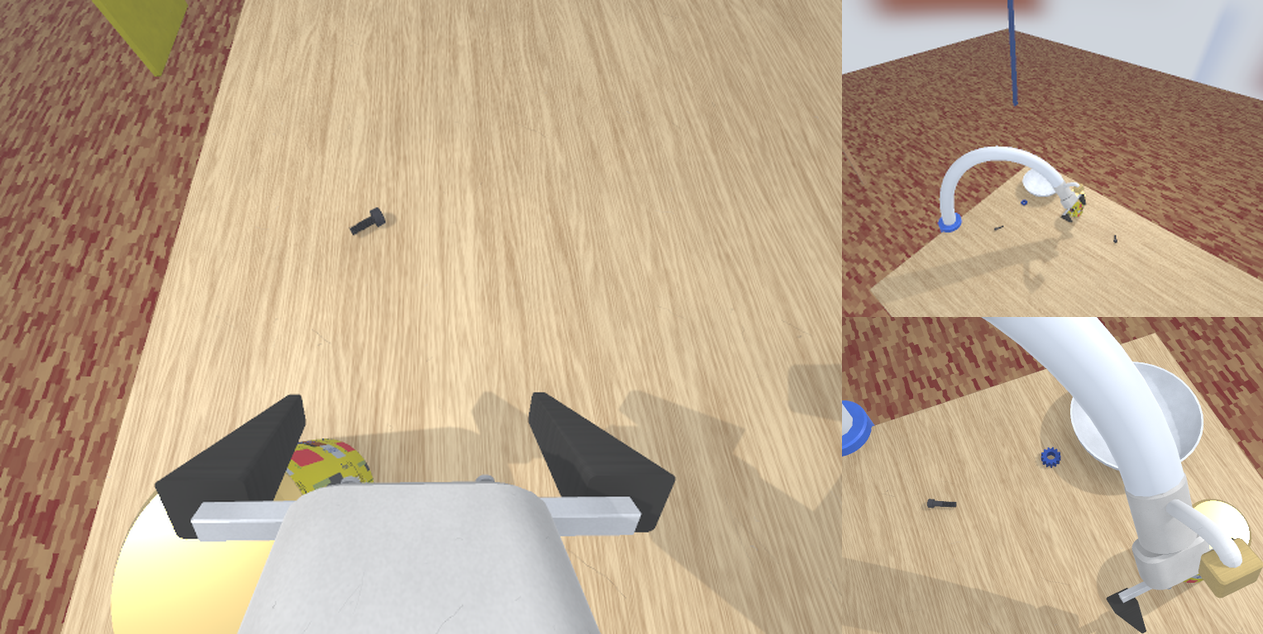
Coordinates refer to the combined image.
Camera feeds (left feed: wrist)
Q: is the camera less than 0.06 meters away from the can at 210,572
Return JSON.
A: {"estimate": false}
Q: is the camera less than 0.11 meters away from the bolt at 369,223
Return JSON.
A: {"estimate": false}
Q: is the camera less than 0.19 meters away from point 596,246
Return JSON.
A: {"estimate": false}
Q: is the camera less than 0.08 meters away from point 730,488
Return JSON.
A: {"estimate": false}
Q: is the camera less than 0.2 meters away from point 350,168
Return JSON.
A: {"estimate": false}
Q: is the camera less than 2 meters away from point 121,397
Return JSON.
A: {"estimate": true}
